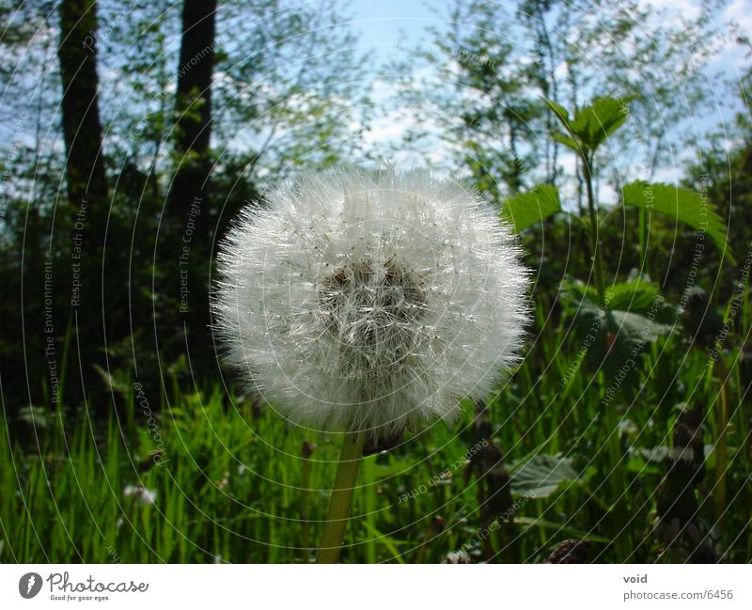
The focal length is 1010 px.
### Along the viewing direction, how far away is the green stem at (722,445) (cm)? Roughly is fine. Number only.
39

